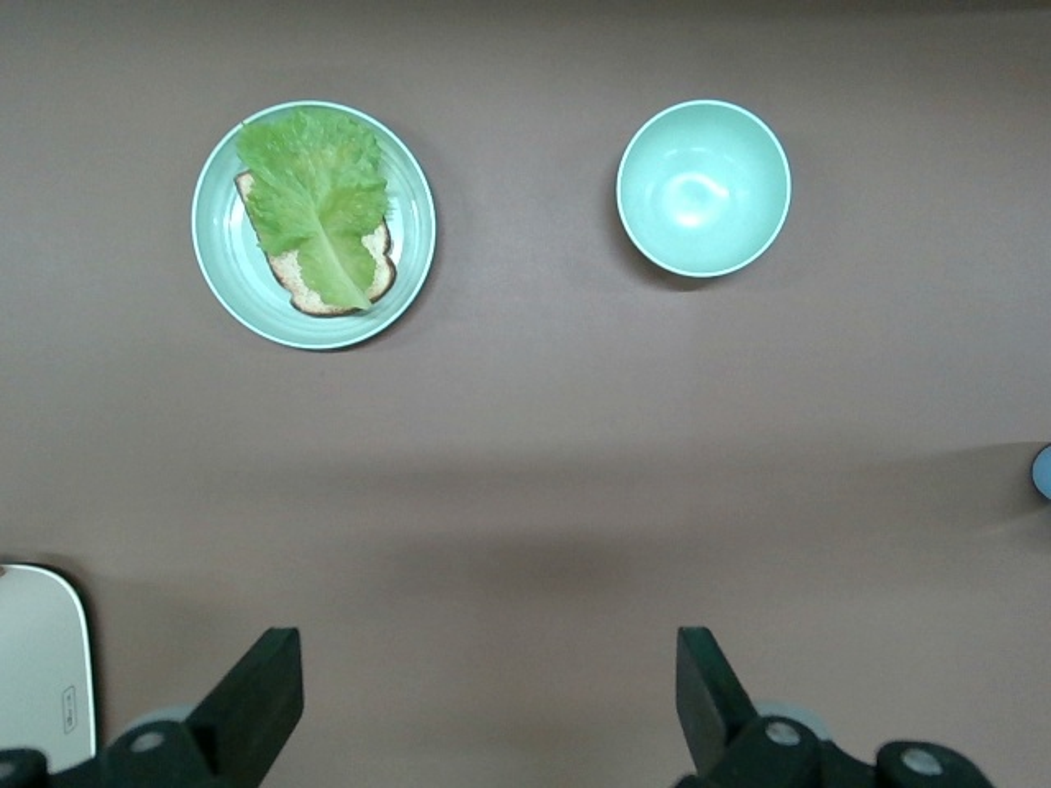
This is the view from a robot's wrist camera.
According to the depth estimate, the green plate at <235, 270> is 53.4 cm from the camera.
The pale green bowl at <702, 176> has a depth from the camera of 53.0 cm.
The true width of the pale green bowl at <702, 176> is 13.4 cm.
